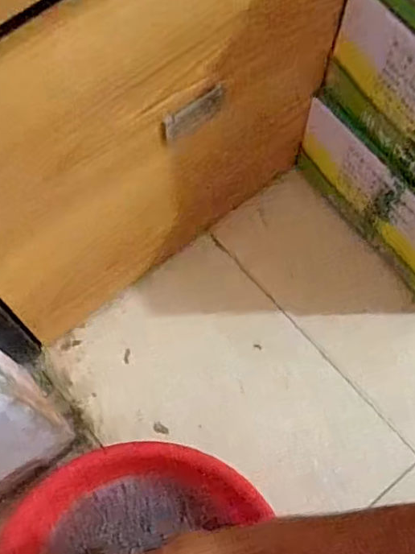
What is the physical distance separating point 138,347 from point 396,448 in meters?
0.35

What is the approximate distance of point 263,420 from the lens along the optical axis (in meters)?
0.69

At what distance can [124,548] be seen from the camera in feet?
1.85

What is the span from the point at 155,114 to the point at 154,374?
1.050ft

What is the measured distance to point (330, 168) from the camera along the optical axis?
2.510 feet

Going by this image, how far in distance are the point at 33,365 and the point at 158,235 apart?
23.2 cm

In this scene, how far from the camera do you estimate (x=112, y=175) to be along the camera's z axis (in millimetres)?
576

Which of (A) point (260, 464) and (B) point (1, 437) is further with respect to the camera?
(A) point (260, 464)

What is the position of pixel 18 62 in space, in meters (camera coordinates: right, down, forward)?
(-0.132, -0.144, 0.424)

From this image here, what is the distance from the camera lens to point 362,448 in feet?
2.15

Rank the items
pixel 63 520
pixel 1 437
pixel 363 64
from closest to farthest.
1. pixel 1 437
2. pixel 63 520
3. pixel 363 64

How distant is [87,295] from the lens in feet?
2.40

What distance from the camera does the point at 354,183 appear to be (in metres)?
0.74

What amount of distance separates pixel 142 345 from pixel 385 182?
36.2 centimetres

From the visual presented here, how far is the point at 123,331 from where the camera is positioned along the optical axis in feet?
2.44

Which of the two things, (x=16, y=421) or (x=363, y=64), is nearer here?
(x=16, y=421)

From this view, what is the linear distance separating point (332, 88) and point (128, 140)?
0.28m

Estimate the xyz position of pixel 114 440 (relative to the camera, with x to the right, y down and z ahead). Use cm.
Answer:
(-11.8, 20.8, 67.6)

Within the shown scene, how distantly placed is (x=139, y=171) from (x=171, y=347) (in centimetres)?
24.5

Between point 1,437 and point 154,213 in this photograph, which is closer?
point 1,437

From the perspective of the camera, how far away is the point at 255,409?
691 mm

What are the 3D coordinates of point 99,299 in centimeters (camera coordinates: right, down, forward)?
(-14.5, 3.4, 75.1)

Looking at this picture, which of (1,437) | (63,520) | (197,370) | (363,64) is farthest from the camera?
(197,370)
